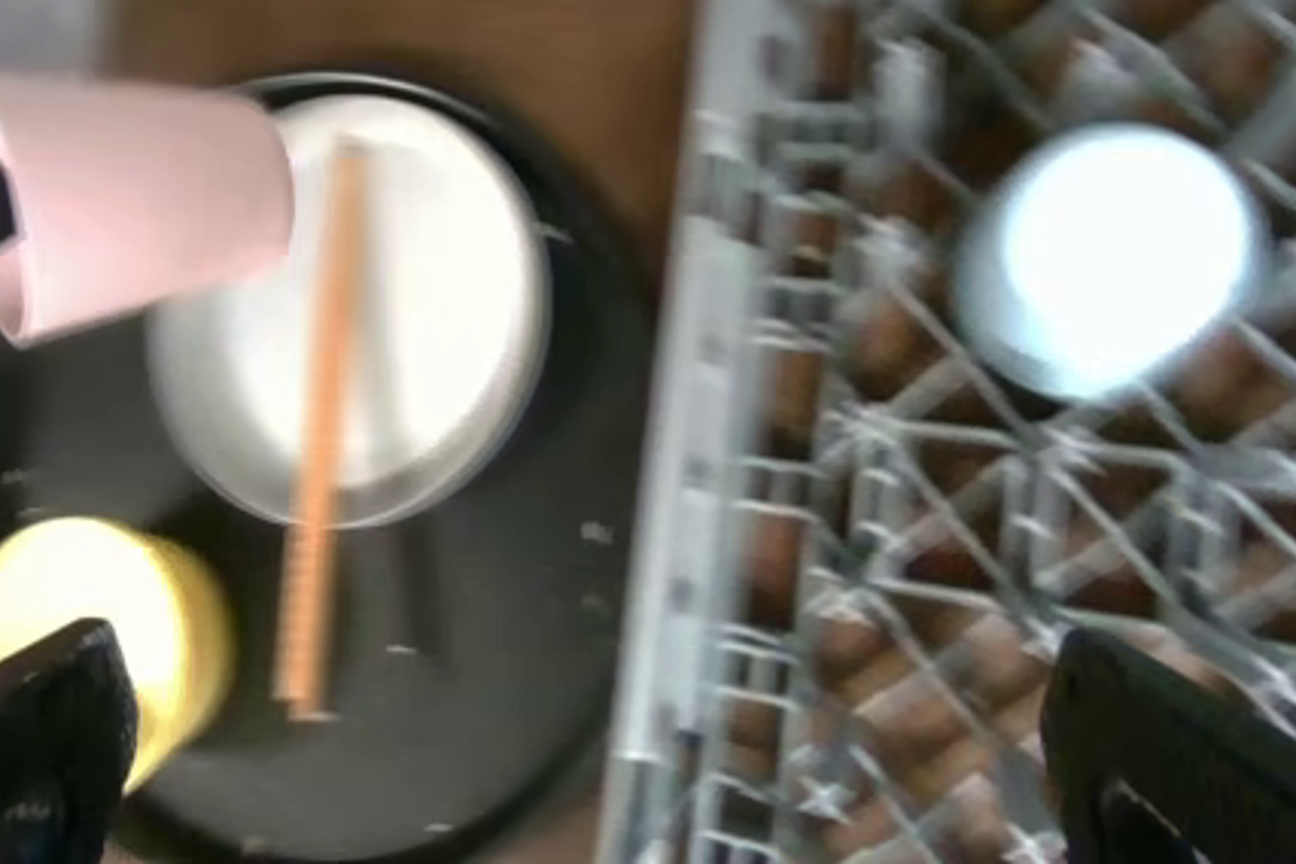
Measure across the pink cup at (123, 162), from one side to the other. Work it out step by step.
True size ≈ 8.0 cm
Edge pixels: (109, 82), (149, 303)
Size in pixels = √((149 − 109)² + (303 − 82)²) = 225 px
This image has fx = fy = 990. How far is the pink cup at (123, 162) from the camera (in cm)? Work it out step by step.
Distance from the camera = focal length × true size ÷ size in pixels = 990 × 8.0 ÷ 225 = 35.2 cm
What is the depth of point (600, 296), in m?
0.41
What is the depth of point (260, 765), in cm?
43.5
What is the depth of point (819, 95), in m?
0.39
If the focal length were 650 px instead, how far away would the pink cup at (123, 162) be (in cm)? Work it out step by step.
Distance from the camera = focal length × true size ÷ size in pixels = 650 × 8.0 ÷ 225 = 23.1 cm
